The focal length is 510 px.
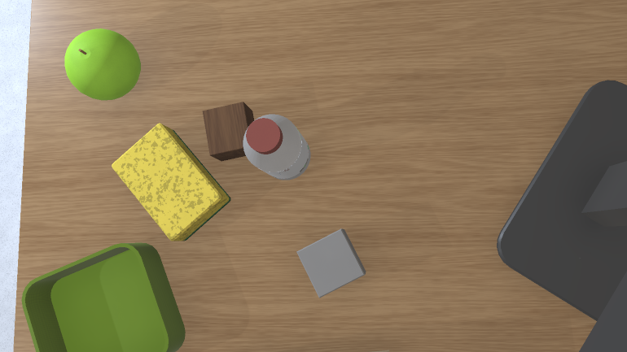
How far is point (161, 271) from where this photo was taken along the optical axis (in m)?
0.549

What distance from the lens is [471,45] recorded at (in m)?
0.546

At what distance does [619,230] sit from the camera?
49.6 cm

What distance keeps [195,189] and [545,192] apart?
352mm

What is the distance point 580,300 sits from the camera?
49.3cm

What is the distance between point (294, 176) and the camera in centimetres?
53.6

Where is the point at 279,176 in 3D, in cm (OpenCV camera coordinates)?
(-3.4, 0.0, 51.4)

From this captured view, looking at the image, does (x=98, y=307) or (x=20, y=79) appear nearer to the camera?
(x=98, y=307)

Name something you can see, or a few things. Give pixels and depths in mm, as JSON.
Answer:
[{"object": "tray", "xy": [104, 314], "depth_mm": 556}, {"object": "sponge", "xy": [171, 183], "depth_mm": 530}, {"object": "block", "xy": [227, 130], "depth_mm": 525}, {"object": "bottle", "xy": [276, 147], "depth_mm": 446}]

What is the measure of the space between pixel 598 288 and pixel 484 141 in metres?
0.180

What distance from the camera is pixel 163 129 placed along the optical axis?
0.538 meters

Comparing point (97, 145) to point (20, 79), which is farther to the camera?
point (20, 79)

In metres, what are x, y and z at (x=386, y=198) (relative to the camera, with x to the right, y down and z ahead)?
(0.077, 0.024, 0.537)

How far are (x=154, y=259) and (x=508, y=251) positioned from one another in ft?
1.191

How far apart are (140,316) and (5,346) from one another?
104.1 centimetres

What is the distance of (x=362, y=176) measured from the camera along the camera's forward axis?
0.543 m

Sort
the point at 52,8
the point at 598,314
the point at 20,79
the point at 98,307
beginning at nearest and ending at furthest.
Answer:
the point at 598,314 → the point at 98,307 → the point at 52,8 → the point at 20,79

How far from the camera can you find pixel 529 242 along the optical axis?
50.5 centimetres
